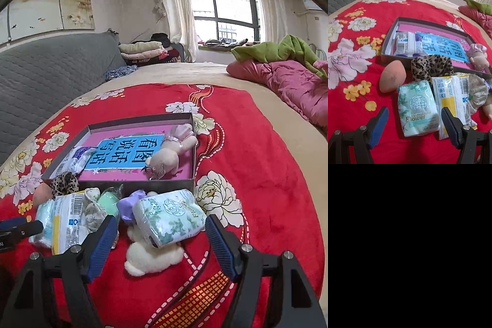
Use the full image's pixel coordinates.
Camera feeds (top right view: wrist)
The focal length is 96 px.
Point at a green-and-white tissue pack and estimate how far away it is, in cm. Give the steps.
Location: (418, 109)
Edge pixels: (398, 113), (435, 103)
Size in the image = sqrt((435 - 398)^2 + (113 - 103)^2) = 38 px
Physical size ≈ 5.4 cm
Distance = focal length * physical size / size in the image = 96 * 5.4 / 38 = 13.6 cm
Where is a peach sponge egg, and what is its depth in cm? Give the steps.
Location: (390, 77)
Edge pixels: (379, 88), (404, 66)
Size in the image = sqrt((404 - 379)^2 + (88 - 66)^2) = 33 px
Physical size ≈ 5.1 cm
Distance = focal length * physical size / size in the image = 96 * 5.1 / 33 = 14.8 cm
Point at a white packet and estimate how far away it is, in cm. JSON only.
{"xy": [406, 43], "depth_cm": 19.8}
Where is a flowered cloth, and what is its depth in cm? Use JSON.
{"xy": [478, 93], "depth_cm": 15.0}
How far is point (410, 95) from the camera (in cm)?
13.6
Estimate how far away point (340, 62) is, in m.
0.140
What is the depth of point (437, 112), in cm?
13.1
